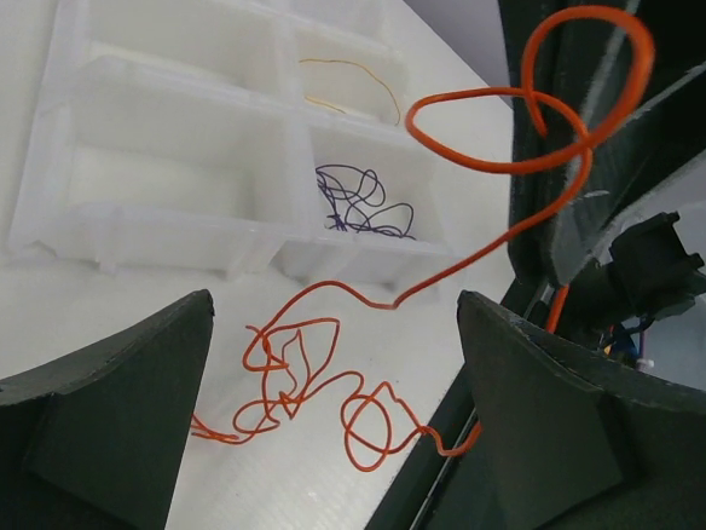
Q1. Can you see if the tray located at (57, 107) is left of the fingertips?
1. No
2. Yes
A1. 2

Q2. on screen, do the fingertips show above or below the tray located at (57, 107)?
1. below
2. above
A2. 1

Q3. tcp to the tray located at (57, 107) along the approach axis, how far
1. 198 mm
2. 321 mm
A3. 1

